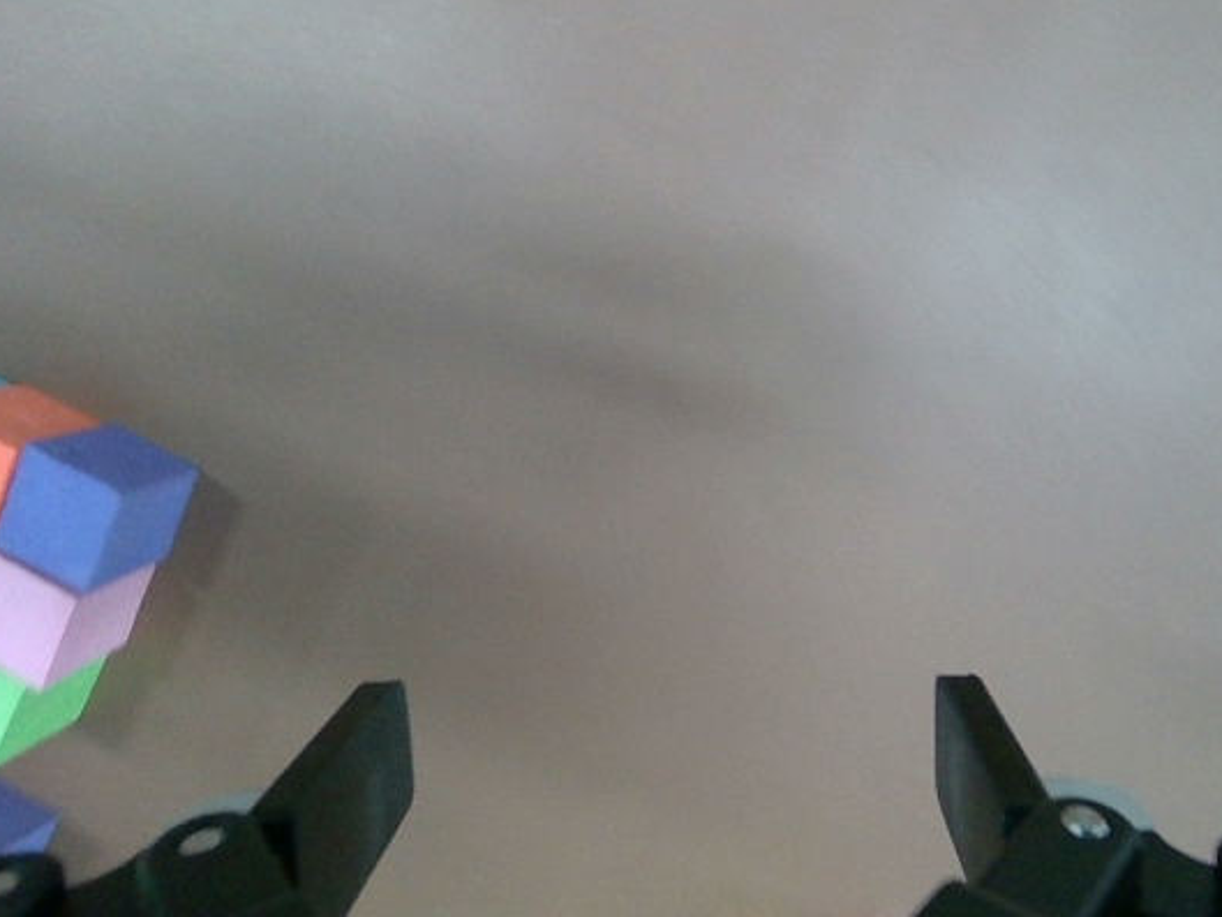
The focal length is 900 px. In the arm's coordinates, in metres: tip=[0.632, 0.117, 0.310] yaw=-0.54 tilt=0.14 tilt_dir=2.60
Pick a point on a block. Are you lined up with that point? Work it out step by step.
Block: at (98, 495)
Where the gripper would land: (787, 410)
Gap right in the picture ≈ -0.352 m
Gap up in the picture ≈ -0.036 m
Picture right, in the arm's axes = (cos(yaw), sin(yaw)) = (cos(-0.54), sin(-0.54)) = (0.858, -0.514)
Picture up, in the arm's axes = (-sin(yaw), cos(yaw)) = (0.514, 0.858)
Move = gap right × picture right + gap up × picture up = -0.352 × (0.858, -0.514) + (-0.036) × (0.514, 0.858) = (-0.321, 0.150) m
Goal = tip + move = (0.632, 0.117) + (-0.321, 0.150) = (0.311, 0.267) m
Length of the move = √((-0.321)² + 0.150²) = 0.354 m
Lined up (within 0.02 m)? 0.354 ≥ 0.02, so no
